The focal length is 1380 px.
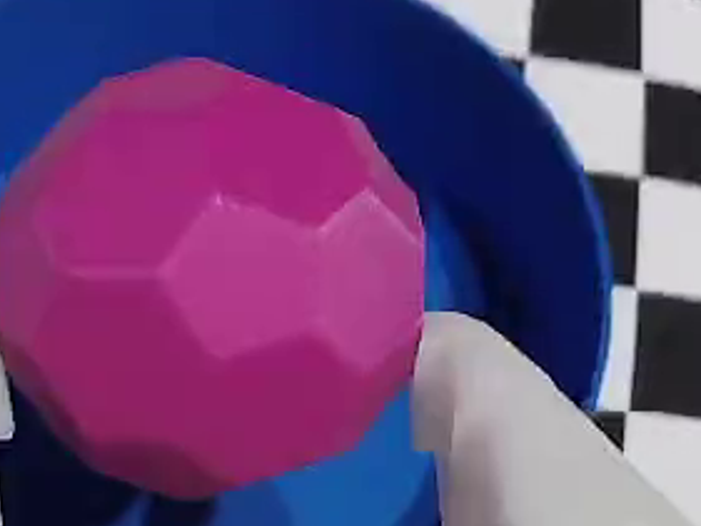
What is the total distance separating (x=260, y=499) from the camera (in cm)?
18.8

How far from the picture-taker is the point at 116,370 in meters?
0.110

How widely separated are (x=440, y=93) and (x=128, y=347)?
9.4 cm

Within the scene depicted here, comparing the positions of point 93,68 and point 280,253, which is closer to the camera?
point 280,253

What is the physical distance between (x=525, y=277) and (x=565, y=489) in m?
0.101

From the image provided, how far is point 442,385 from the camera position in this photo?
0.372ft

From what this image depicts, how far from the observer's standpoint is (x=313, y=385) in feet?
0.366

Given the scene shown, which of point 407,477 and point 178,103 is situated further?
point 407,477

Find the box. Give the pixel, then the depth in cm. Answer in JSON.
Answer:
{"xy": [11, 71], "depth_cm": 19.2}

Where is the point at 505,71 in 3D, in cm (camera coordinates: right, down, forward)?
(2.0, -2.5, 17.7)

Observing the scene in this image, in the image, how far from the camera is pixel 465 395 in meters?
0.107

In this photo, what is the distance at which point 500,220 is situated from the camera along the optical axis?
0.195 meters

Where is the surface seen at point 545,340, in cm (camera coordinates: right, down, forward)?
(2.6, 1.1, 18.3)

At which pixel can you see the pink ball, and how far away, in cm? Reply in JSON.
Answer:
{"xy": [213, 272], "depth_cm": 10.6}

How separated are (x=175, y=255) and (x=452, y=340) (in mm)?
25

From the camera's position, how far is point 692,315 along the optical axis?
0.205 m

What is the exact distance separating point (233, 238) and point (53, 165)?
0.019 metres

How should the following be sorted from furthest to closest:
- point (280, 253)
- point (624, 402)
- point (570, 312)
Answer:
point (624, 402) > point (570, 312) > point (280, 253)

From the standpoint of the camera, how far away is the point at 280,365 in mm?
110
